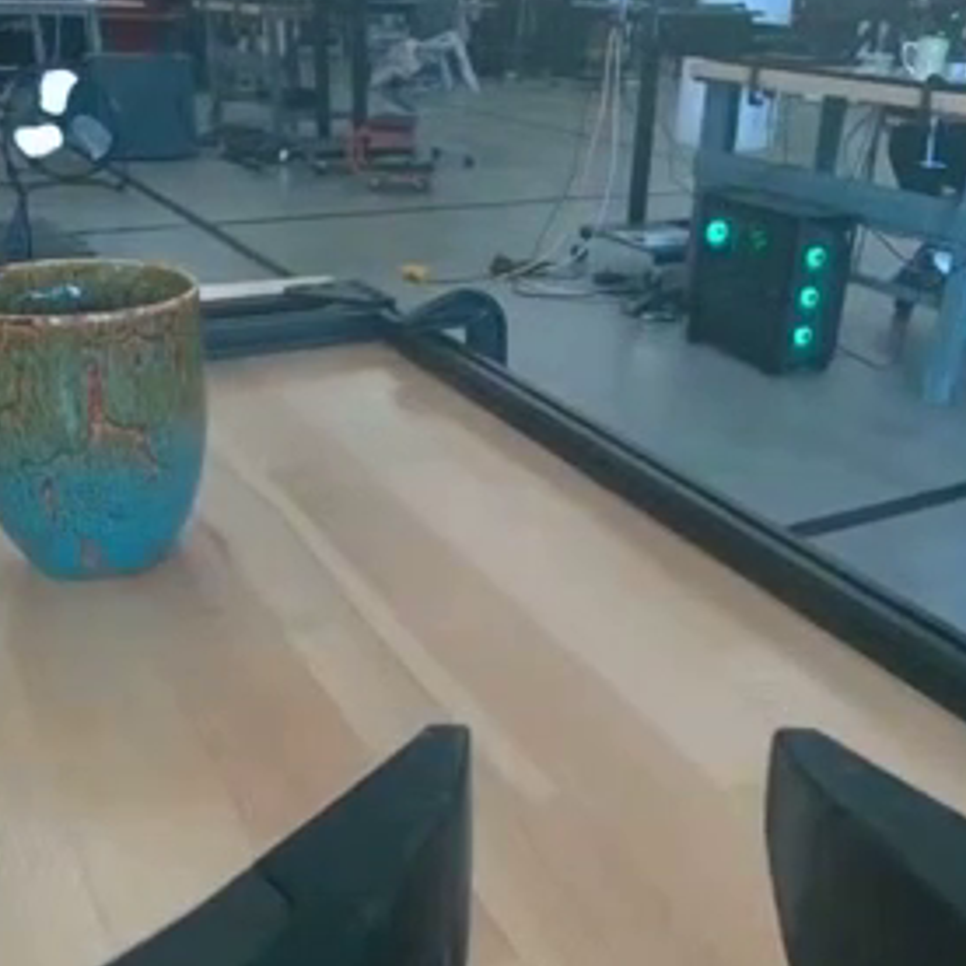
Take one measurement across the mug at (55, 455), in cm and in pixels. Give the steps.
Real size ~ 13.3 cm
Endpoints: (43, 264), (63, 575)
Size in the image = sqrt((63 - 43)**2 + (575 - 264)**2) = 312 px
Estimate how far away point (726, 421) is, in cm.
312.2
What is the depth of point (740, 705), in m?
0.401
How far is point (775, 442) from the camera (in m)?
3.003
